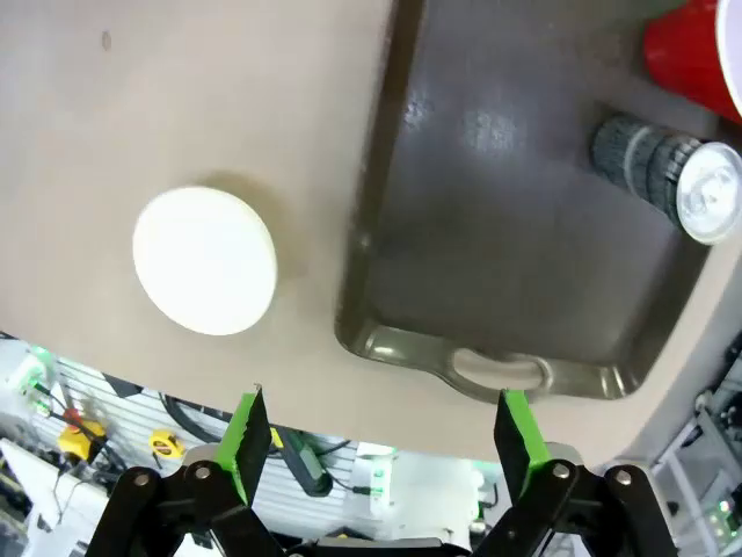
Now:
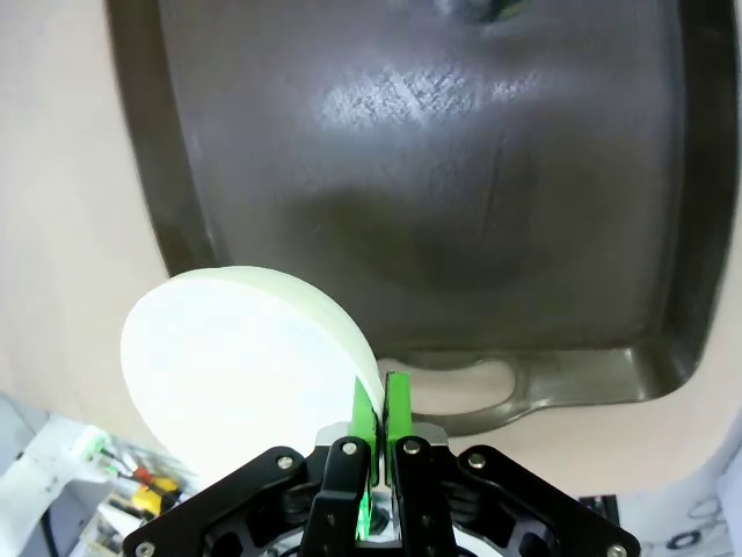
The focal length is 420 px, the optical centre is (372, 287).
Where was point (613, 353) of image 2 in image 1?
[597, 368]
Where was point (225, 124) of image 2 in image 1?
[437, 162]
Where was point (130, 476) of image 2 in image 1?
[61, 415]
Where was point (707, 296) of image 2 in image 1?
[657, 347]
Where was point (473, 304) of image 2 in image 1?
[535, 323]
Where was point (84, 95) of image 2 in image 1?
[292, 65]
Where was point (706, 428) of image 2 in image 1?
[625, 430]
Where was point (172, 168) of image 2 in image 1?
[379, 174]
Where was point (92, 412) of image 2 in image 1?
[96, 350]
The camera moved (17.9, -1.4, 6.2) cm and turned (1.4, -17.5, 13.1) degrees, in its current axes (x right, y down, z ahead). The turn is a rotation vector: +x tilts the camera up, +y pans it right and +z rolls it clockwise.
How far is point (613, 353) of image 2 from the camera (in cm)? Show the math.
In image 1: (597, 368)
Lens distortion: too large to triangulate
Estimated depth: about 20.3 cm
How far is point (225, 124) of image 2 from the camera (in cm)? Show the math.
In image 1: (437, 162)
Lens distortion: too large to triangulate
Estimated depth: about 19.1 cm
